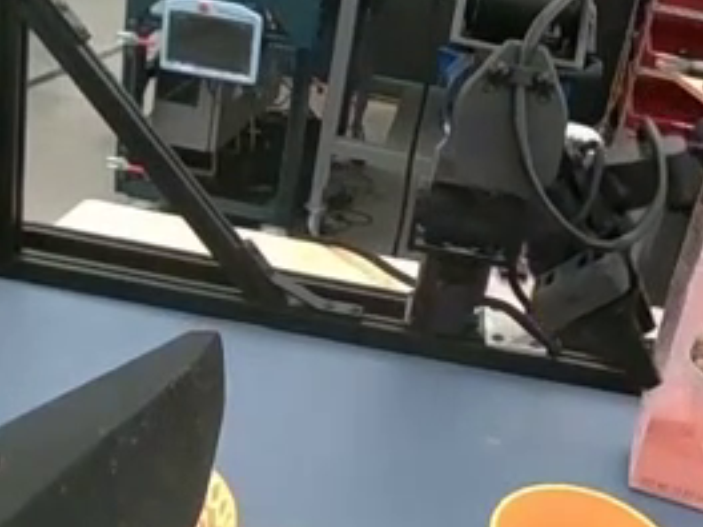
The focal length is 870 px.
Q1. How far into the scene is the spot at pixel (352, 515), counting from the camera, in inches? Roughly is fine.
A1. 20 inches

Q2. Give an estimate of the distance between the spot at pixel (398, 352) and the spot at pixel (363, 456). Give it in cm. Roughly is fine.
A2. 14 centimeters

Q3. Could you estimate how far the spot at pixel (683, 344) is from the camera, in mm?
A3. 526 millimeters

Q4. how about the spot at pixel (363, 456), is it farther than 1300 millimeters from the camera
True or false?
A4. False

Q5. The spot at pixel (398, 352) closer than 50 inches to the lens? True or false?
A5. True

